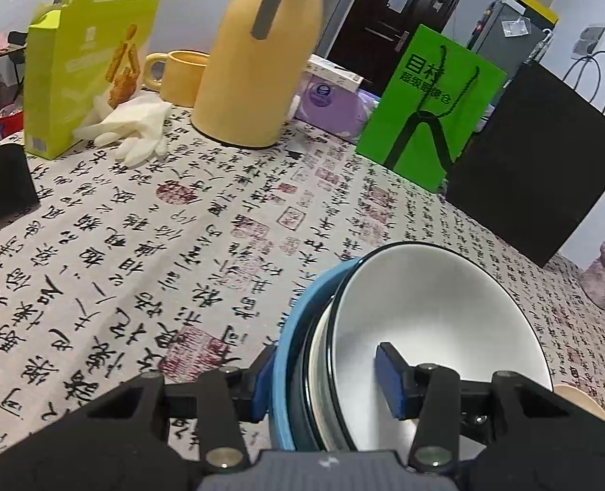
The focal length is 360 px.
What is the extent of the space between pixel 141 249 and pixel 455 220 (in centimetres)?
52.9

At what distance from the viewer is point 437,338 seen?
17.0cm

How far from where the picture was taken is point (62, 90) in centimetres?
30.3

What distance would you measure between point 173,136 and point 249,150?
0.379 ft

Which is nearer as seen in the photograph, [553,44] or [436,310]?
[436,310]

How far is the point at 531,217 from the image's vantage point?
604 millimetres

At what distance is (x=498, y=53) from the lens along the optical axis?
2.50m

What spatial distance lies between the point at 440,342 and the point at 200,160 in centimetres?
38.2

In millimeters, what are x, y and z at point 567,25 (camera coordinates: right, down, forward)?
(2189, -1954, 1969)

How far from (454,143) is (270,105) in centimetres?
35.1

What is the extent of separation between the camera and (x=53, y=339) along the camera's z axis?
0.20 metres

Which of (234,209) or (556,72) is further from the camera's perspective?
(556,72)

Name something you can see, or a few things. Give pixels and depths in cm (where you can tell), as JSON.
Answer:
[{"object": "green bag", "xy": [432, 110], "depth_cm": 59.2}, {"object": "yellow thermos", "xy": [259, 58], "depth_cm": 42.7}, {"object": "wider blue bowl", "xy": [293, 344]}]

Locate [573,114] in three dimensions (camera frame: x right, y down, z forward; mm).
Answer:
(493, -255, 489)

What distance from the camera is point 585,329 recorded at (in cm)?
50.8

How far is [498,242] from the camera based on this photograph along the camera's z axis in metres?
0.63

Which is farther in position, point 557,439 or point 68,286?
point 68,286

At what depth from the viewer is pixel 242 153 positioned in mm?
506
